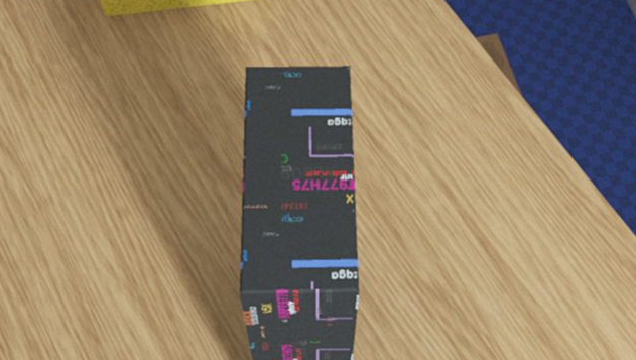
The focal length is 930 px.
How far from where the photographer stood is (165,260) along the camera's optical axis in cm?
48.2

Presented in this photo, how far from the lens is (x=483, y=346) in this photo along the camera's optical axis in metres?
0.46

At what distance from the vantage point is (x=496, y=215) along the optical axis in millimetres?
494

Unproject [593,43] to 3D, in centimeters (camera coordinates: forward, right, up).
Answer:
(224.7, 66.8, 33.0)

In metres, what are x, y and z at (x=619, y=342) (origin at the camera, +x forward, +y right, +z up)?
(0.460, 0.150, -0.081)

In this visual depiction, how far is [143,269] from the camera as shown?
0.48 metres

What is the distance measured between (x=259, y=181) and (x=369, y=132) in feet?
0.70

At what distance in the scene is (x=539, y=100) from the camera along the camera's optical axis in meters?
2.17

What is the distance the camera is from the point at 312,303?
11.90 inches

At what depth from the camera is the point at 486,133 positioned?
51.9 centimetres

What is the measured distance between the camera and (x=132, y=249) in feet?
1.59

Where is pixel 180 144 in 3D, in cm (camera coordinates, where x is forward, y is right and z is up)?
(51.6, -7.5, 1.9)

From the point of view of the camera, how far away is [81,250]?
485mm
